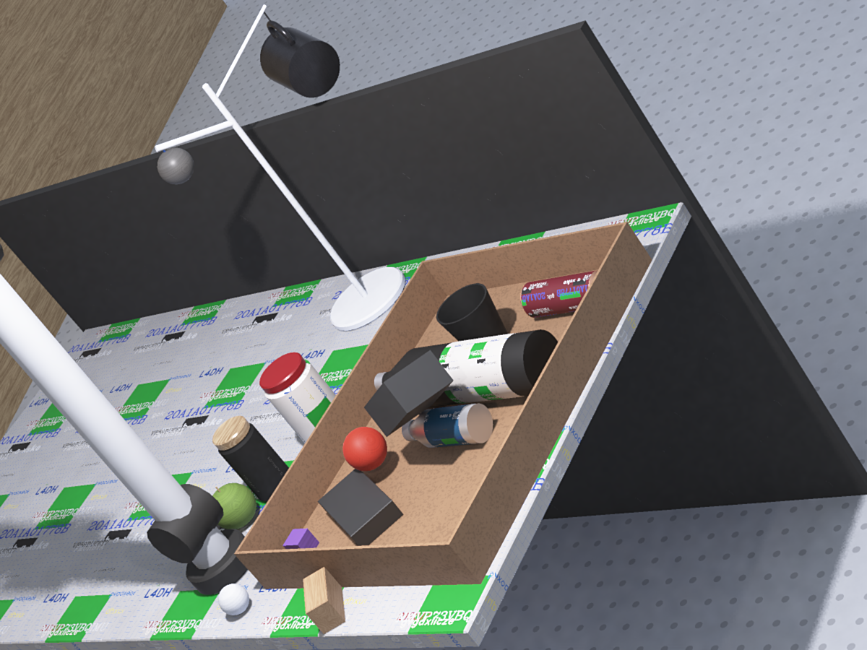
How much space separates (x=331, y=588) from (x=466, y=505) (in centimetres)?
20.7

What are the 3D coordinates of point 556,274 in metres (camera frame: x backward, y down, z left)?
(-2.643, -0.075, -0.185)

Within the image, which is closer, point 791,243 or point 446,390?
point 446,390

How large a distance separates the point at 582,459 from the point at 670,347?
393 millimetres

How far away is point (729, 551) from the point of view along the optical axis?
2.989 meters

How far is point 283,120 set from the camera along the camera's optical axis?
285.5 cm

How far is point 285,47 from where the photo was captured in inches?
108.30

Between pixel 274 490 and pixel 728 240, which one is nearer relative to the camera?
pixel 274 490

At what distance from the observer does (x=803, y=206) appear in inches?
144.24

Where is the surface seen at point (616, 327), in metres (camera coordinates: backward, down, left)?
(-2.453, 0.004, -0.255)

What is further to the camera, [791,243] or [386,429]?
[791,243]

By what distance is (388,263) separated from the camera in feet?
9.853

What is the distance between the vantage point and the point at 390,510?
2.383m

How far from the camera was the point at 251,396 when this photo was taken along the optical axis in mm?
2922

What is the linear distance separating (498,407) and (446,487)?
0.149 metres

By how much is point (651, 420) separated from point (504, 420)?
0.638 meters

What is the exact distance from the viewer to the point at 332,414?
2581mm

